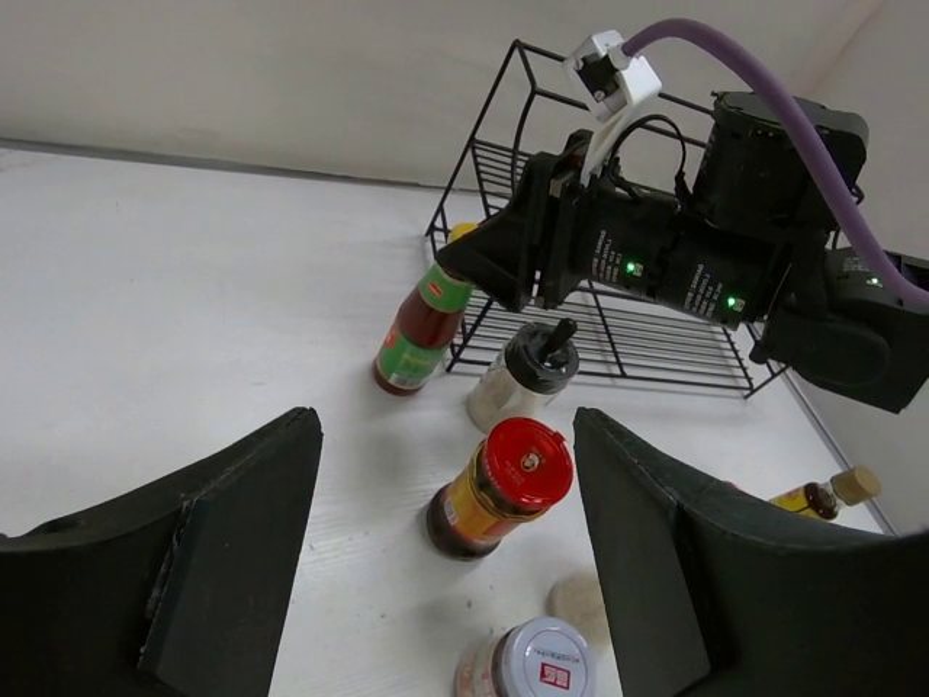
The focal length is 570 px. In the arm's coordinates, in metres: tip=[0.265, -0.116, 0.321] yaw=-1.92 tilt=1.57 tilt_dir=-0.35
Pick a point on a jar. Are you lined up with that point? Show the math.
Jar: pixel (540, 657)
Spot straight below the gripper: (288, 654)
Error right in the image ≈ 0.141 m
Error up in the image ≈ -0.007 m
Image right, in the arm's axes = (cos(yaw), sin(yaw)) = (cos(-1.92), sin(-1.92)) = (-0.342, -0.940)
Image up, in the arm's axes = (-sin(yaw), cos(yaw)) = (0.940, -0.342)
Move = error right * image right + error up * image up = 0.141 * (-0.342, -0.940) + (-0.007) * (0.940, -0.342) = (-0.055, -0.130) m
New position = tip + move = (0.265, -0.116) + (-0.055, -0.130) = (0.210, -0.246) m
Length of the move = sqrt((-0.055)^2 + (-0.130)^2) = 0.141 m
Lined up (within 0.02 m)? 0.141 >= 0.02, so no
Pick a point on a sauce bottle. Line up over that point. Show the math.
Sauce bottle: pixel (427, 320)
Spot straight below the gripper: (288, 654)
Error right in the image ≈ 0.053 m
Error up in the image ≈ 0.230 m
Image right, in the arm's axes = (cos(yaw), sin(yaw)) = (cos(-1.92), sin(-1.92)) = (-0.342, -0.940)
Image up, in the arm's axes = (-sin(yaw), cos(yaw)) = (0.940, -0.342)
Move = error right * image right + error up * image up = 0.053 * (-0.342, -0.940) + 0.230 * (0.940, -0.342) = (0.198, -0.128) m
New position = tip + move = (0.265, -0.116) + (0.198, -0.128) = (0.463, -0.244) m
Length of the move = sqrt(0.198^2 + (-0.128)^2) = 0.236 m
Lined up before moving (within 0.02 m)? 0.236 >= 0.02, so no
